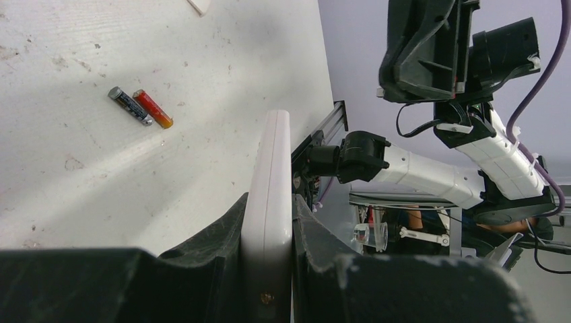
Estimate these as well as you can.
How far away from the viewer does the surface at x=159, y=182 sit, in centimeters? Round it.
28

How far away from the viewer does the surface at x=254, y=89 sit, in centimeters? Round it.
43

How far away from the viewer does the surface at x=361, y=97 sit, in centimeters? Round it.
80

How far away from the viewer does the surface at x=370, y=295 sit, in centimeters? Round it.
3

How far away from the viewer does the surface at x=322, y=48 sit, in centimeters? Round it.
69

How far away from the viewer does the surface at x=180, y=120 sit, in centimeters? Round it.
31

